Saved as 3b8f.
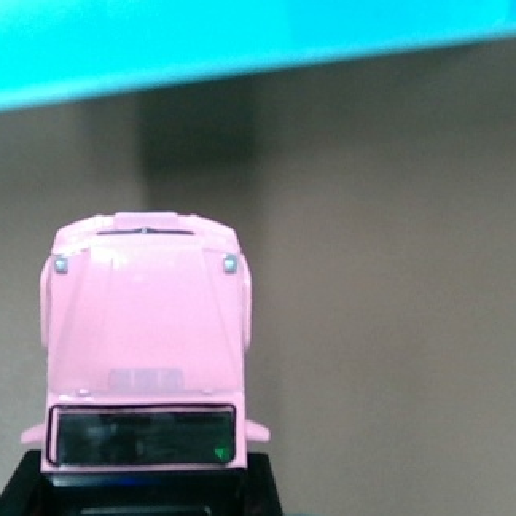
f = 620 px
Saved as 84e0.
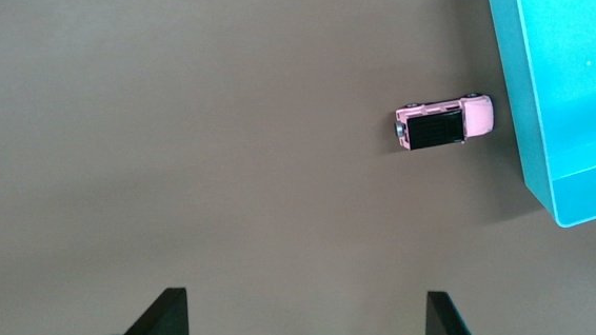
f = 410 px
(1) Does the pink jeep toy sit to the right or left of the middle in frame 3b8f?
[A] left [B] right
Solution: [A]
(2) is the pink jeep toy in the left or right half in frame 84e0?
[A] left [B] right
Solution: [B]
